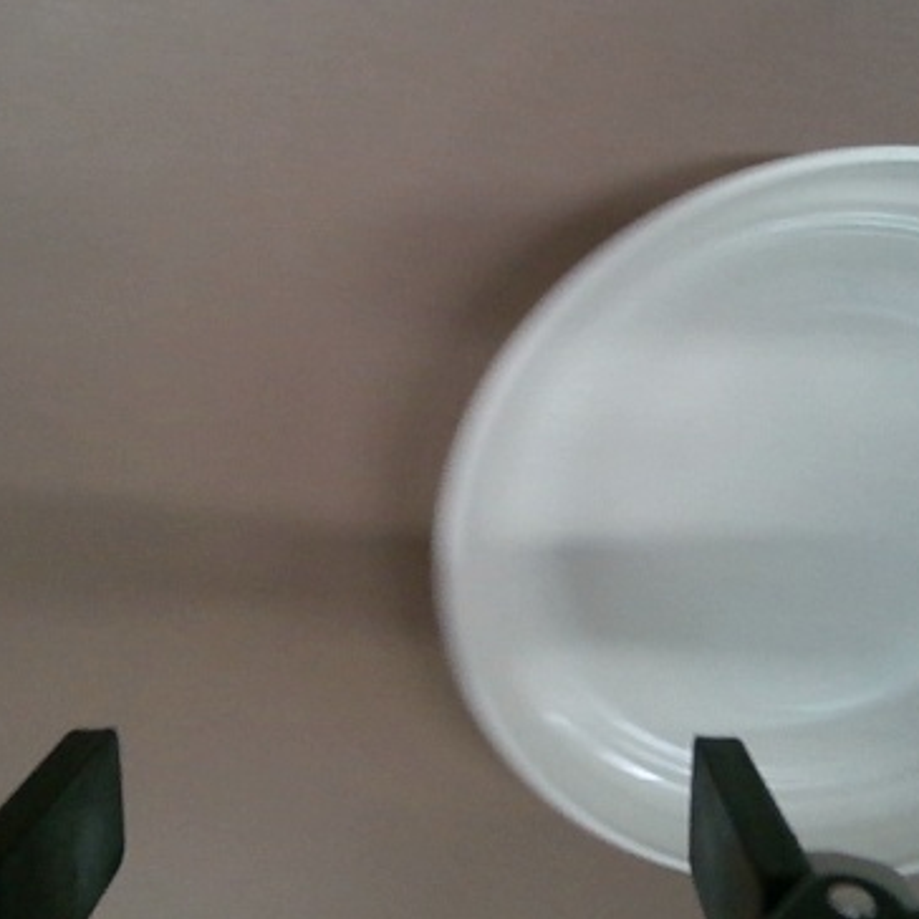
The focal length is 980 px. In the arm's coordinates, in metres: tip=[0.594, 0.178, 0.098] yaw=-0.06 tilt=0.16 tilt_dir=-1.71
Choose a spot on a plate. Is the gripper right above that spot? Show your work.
Plate: at (738, 455)
Going straight down, the gripper lands at: (434, 562)
Gap right in the picture ≈ 0.079 m
Gap up in the picture ≈ 0.019 m
Picture right, in the arm's axes = (cos(yaw), sin(yaw)) = (cos(-0.06), sin(-0.06)) = (0.998, -0.060)
Picture up, in the arm's axes = (-sin(yaw), cos(yaw)) = (0.060, 0.998)
Move = gap right × picture right + gap up × picture up = 0.079 × (0.998, -0.060) + 0.019 × (0.060, 0.998) = (0.080, 0.014) m
New position = tip + move = (0.594, 0.178) + (0.080, 0.014) = (0.674, 0.192) m
Distance to move = √(0.080² + 0.014²) = 0.081 m
Lined up (within 0.02 m)? 0.081 ≥ 0.02, so no
